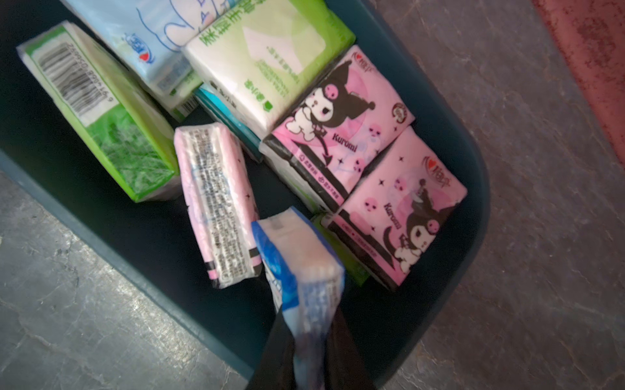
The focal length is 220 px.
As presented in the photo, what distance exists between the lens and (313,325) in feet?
0.233

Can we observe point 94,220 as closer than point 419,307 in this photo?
Yes

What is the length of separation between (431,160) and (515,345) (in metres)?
0.221

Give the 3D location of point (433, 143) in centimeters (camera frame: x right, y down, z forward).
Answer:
(7.8, -2.7, 13.8)

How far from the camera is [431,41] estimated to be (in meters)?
0.200

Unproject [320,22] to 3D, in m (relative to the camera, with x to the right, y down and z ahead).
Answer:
(0.006, -0.082, 0.115)

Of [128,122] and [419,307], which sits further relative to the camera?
[419,307]

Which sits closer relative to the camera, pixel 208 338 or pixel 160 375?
pixel 208 338

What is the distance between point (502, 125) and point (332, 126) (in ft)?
0.680

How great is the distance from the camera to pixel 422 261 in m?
0.139

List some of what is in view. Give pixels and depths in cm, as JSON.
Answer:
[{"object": "blue pocket tissue pack", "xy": [297, 270], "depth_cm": 7.2}, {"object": "pink pack", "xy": [216, 202], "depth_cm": 10.7}]

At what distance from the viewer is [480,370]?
0.665 feet

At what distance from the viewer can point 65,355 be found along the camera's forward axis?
0.450ft

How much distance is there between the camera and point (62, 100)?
0.094 m

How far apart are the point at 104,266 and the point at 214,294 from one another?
0.290 ft

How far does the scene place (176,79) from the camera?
11.4cm

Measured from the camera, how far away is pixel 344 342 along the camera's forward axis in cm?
6.9

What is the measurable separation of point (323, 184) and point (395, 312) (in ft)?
0.278
